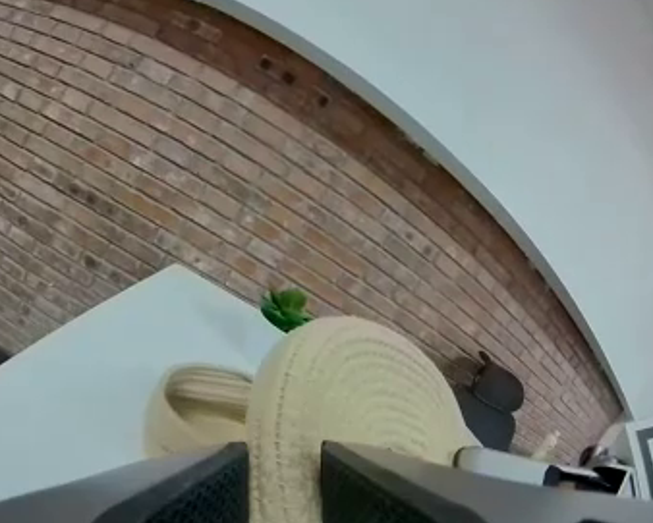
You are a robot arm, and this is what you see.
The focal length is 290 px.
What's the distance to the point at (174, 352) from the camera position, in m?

Roughly 0.419 m

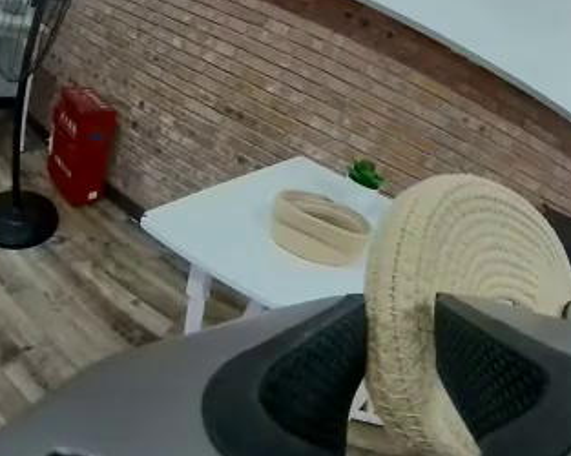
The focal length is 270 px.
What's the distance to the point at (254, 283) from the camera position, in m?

Roughly 0.471 m

